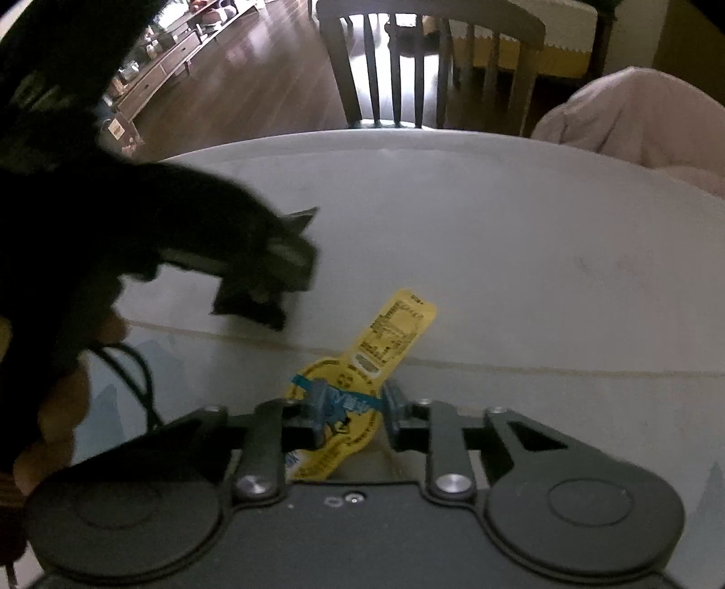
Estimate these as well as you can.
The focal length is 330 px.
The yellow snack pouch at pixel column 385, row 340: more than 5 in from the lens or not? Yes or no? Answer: yes
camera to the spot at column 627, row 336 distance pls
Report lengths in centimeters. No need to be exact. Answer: 18 cm
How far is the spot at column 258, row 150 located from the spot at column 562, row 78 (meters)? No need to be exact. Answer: 1.71 m
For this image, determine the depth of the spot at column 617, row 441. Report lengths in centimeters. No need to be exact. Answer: 16 cm
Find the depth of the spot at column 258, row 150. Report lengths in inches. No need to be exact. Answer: 12 in
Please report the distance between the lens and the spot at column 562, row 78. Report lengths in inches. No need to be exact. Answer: 45 in
